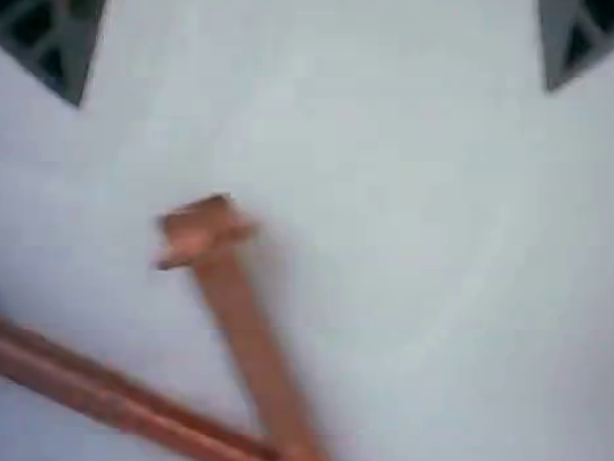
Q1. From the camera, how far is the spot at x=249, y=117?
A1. About 0.235 metres.

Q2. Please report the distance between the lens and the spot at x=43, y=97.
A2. About 0.234 metres.

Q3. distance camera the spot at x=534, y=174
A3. About 0.237 metres.

